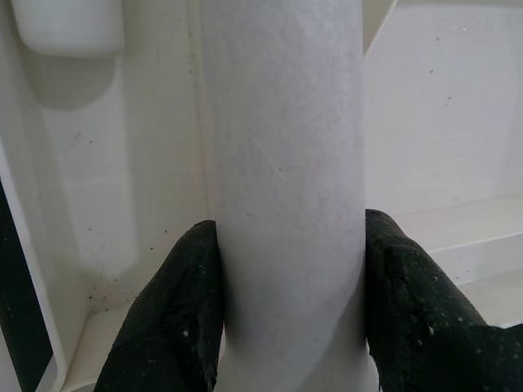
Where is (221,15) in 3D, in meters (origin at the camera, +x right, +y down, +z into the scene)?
(-0.008, -0.035, 0.066)

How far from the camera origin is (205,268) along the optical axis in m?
0.074

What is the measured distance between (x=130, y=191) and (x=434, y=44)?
15.3 cm

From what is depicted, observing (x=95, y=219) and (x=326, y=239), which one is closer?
(x=326, y=239)

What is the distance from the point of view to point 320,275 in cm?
7.1

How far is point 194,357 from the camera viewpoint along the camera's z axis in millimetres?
62

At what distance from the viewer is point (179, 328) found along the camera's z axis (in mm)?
62

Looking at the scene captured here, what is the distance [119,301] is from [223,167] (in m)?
0.102

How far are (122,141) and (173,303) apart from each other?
0.082 metres

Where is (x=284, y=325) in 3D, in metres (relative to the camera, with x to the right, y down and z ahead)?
(0.005, 0.028, 0.074)

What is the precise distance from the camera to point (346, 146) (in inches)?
2.77

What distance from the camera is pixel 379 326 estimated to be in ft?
0.243

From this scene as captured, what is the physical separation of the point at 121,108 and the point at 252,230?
81 mm

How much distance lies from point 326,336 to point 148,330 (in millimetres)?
38

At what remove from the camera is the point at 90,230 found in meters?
0.132

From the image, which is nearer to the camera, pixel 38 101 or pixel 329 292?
pixel 329 292

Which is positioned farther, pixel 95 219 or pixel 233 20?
pixel 95 219

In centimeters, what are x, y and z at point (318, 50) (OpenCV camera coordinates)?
(1.1, -2.8, 6.5)

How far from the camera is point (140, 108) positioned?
0.124m

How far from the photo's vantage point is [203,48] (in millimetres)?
73
